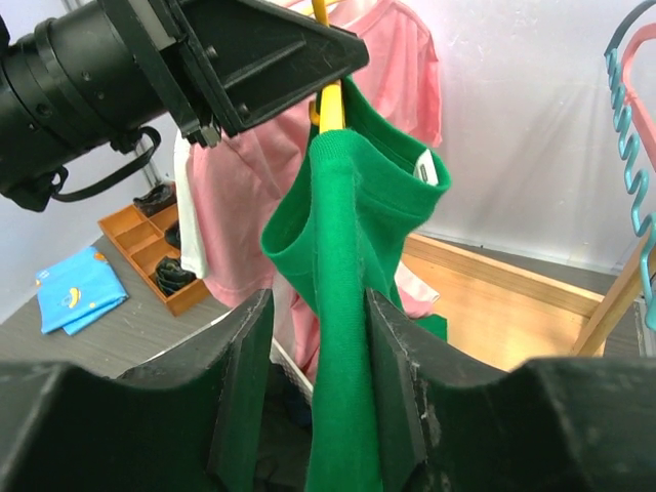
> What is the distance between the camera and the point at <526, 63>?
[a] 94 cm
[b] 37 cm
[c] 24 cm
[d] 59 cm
[d]
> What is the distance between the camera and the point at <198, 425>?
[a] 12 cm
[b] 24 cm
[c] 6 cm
[c]
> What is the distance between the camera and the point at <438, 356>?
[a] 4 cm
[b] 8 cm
[b]
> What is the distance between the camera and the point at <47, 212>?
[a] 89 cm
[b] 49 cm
[a]
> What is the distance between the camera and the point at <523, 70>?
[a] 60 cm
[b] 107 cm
[a]
